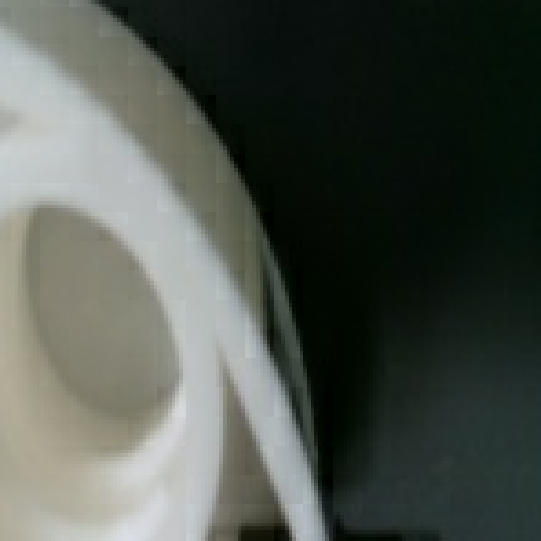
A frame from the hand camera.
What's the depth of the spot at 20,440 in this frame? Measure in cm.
Roughly 7.6 cm.
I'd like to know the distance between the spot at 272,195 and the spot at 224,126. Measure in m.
Roughly 0.009 m.
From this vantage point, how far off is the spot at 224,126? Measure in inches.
Roughly 3.3 in.
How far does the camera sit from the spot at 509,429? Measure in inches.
Roughly 3.7 in.
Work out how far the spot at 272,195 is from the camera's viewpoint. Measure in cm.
Roughly 8.6 cm.
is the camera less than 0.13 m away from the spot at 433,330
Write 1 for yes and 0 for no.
1
